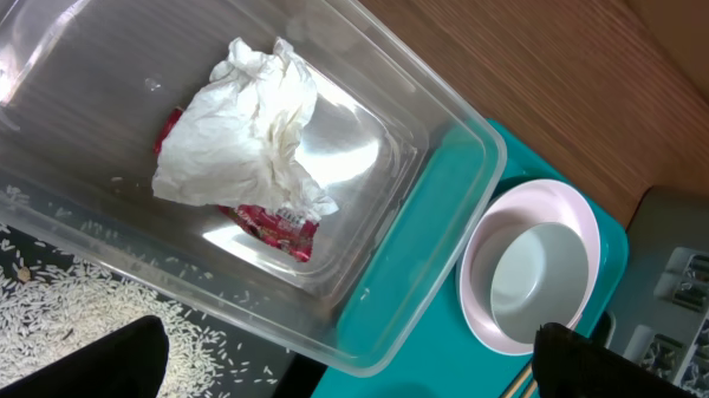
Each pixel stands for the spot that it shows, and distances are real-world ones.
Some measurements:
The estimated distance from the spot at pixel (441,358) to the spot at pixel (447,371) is 0.7 inches.
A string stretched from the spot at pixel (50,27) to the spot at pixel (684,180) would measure 26.8 inches.
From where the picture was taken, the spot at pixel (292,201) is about 11.0 inches away.
